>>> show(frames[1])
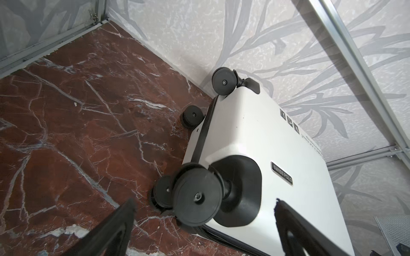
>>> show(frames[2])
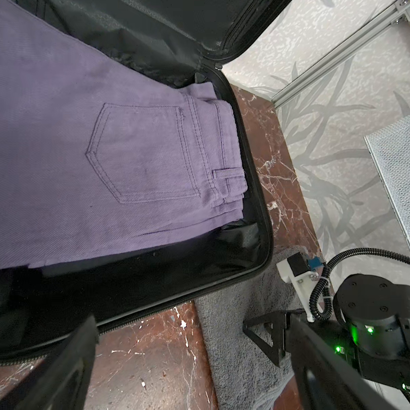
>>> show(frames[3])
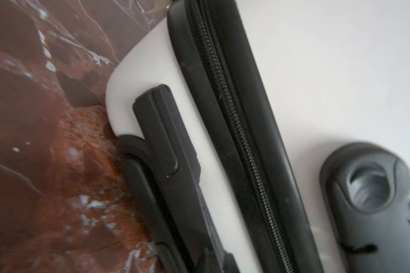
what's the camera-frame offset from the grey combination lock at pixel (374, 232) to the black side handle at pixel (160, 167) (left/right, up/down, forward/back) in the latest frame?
left 10 centimetres, then up 2 centimetres, then forward 3 centimetres
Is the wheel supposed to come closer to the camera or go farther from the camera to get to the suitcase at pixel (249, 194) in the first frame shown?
closer
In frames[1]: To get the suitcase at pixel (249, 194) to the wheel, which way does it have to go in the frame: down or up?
up
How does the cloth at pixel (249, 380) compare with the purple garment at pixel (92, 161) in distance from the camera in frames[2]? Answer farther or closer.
farther
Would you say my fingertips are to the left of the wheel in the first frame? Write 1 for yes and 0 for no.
1
